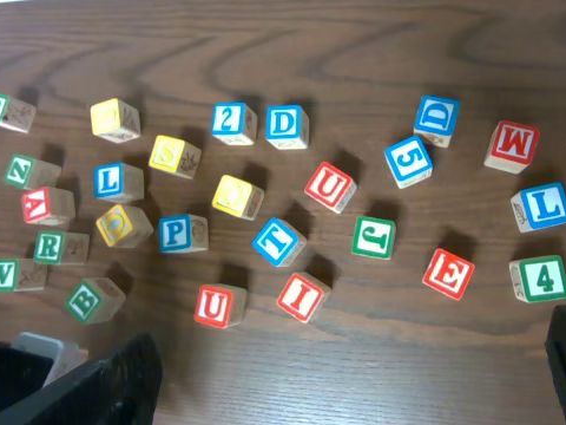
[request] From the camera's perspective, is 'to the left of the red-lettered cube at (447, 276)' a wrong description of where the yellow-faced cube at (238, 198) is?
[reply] no
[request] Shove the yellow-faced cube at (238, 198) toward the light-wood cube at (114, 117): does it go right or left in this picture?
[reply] left
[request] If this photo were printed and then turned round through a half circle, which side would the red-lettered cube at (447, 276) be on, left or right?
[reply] left
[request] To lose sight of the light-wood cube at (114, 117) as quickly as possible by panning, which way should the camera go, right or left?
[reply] right
